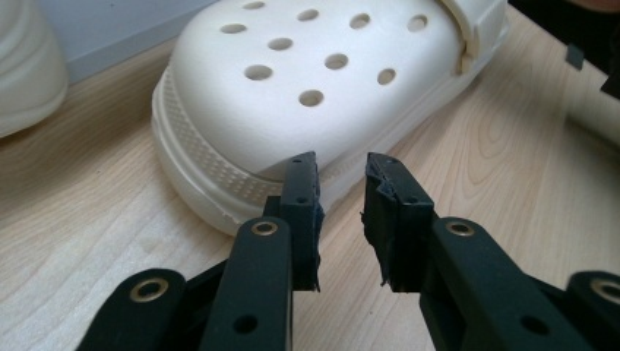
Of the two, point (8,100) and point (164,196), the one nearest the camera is point (8,100).
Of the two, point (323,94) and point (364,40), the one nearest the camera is point (323,94).
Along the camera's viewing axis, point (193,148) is 10.4 cm out.
